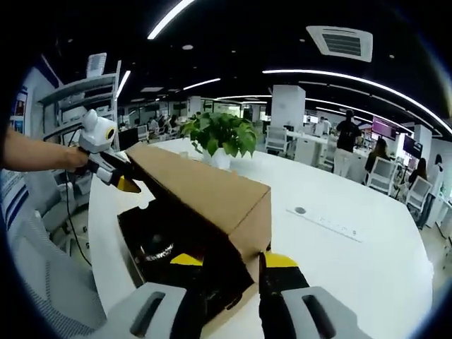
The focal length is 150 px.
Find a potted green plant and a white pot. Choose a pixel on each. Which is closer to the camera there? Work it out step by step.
Potted green plant: pixel (223, 134), depth ≈ 62.5 cm
White pot: pixel (220, 160), depth ≈ 71.6 cm
Comparison: 62.5 < 71.6
Answer: potted green plant
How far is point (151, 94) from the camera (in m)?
4.903
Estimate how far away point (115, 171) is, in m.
0.215
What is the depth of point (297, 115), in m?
4.642
